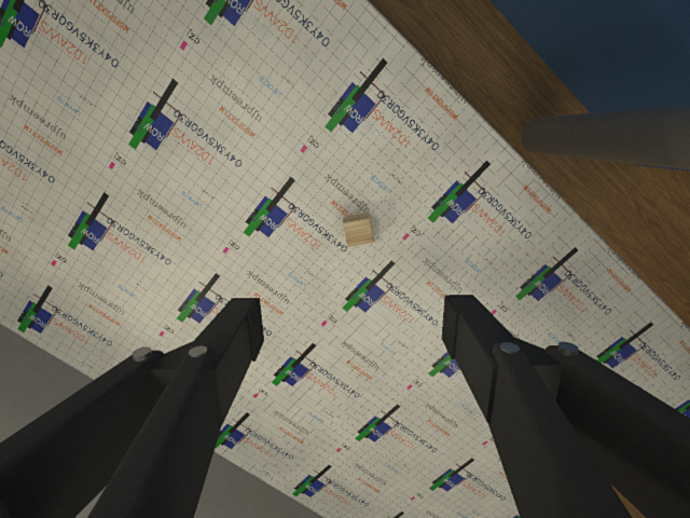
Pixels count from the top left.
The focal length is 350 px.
The spot at pixel (431, 467) sits 21.1 inches from the camera.
The spot at pixel (403, 193) and the block seen at (358, 229) are 2.7 inches apart.
Looking at the block seen at (358, 229) and the spot at pixel (550, 317), the camera sits closer to the block seen at (358, 229).
Out of the spot at pixel (141, 161) and the spot at pixel (281, 376), closest to the camera is the spot at pixel (141, 161).
The distance between the lens and the spot at pixel (403, 193) is 15.6 inches.
Along the camera's viewing axis, the spot at pixel (175, 81) is 14.3 inches out.
